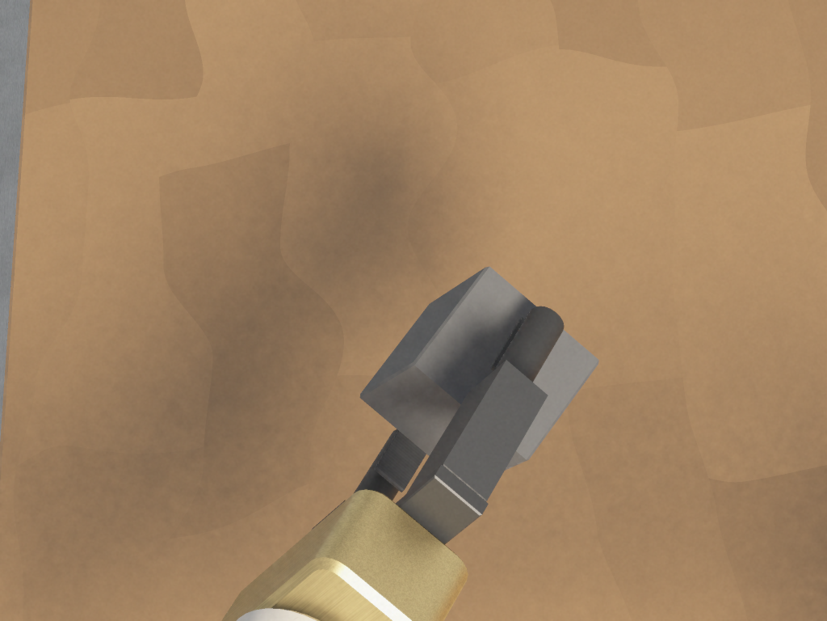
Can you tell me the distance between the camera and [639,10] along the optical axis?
3.942 feet

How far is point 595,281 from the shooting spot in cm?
110.8

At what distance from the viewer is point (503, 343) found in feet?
2.854

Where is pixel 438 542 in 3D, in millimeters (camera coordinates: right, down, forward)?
(7, 69, 790)

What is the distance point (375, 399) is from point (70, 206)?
0.323 metres

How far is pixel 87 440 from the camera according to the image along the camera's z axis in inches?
43.30

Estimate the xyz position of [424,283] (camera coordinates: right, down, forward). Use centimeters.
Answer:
(0.5, -1.1, 112.2)

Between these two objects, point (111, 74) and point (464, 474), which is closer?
point (464, 474)

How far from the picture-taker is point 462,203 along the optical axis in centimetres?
114.7

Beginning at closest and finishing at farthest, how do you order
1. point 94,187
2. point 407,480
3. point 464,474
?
point 464,474
point 407,480
point 94,187

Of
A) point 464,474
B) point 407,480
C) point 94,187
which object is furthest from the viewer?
point 94,187

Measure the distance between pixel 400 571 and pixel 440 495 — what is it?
2.5 cm

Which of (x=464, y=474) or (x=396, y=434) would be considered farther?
(x=396, y=434)

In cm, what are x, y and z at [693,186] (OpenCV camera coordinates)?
(11.9, -5.3, 113.1)

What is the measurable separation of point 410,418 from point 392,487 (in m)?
0.025

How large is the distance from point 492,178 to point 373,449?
0.148m

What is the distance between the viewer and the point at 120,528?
1.069 meters

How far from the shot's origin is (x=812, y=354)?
1066mm

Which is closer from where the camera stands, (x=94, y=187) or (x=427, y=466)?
(x=427, y=466)

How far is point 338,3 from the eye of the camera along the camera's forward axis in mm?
1237

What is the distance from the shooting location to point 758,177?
1.128 m

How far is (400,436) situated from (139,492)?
0.655 ft

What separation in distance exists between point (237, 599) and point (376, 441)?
24.5cm
